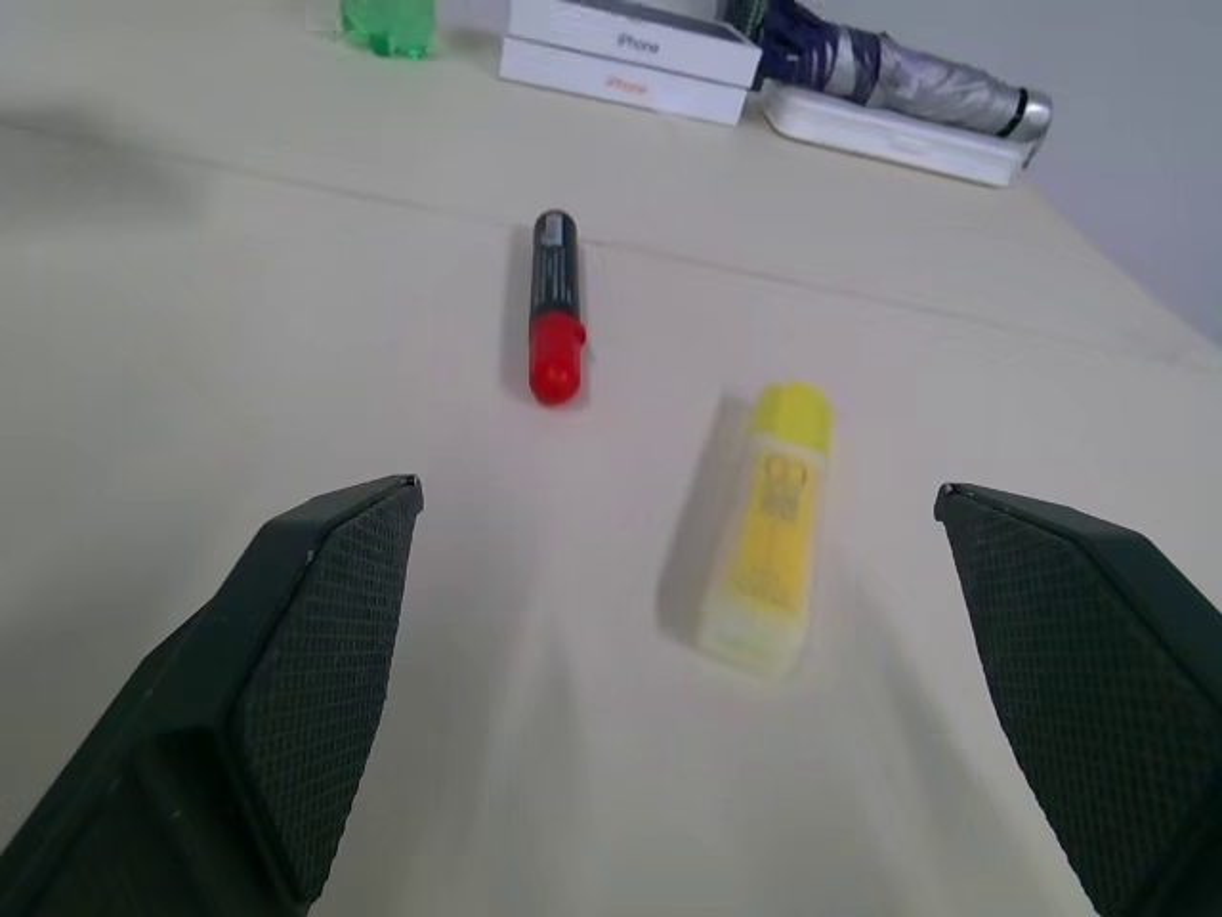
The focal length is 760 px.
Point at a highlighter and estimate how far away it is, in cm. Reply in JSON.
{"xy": [766, 526], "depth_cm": 18.6}
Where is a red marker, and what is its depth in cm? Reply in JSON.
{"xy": [554, 329], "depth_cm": 23.7}
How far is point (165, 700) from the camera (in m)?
0.057
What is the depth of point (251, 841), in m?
0.061
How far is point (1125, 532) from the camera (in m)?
0.074
